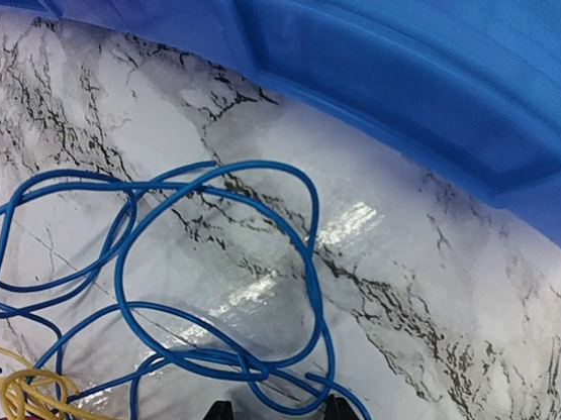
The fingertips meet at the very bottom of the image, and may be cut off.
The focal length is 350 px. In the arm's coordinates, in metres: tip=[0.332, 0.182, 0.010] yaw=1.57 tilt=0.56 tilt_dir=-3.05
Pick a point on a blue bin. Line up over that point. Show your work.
Blue bin: pixel (488, 90)
Going straight down, the gripper lands at: (281, 412)
Gap right in the image ≈ 0.039 m
Gap up in the image ≈ 0.070 m
Image right, in the arm's axes = (cos(yaw), sin(yaw)) = (cos(1.57), sin(1.57)) = (0.001, 1.000)
Image up, in the arm's axes = (-sin(yaw), cos(yaw)) = (-1.000, 0.001)
Move = gap right × image right + gap up × image up = 0.039 × (0.001, 1.000) + 0.070 × (-1.000, 0.001) = (-0.070, 0.039) m
New position = tip + move = (0.332, 0.182) + (-0.070, 0.039) = (0.262, 0.221) m
Length of the move = √((-0.070)² + 0.039²) = 0.080 m
Lined up already (within 0.02 m)? 0.080 ≥ 0.02, so no
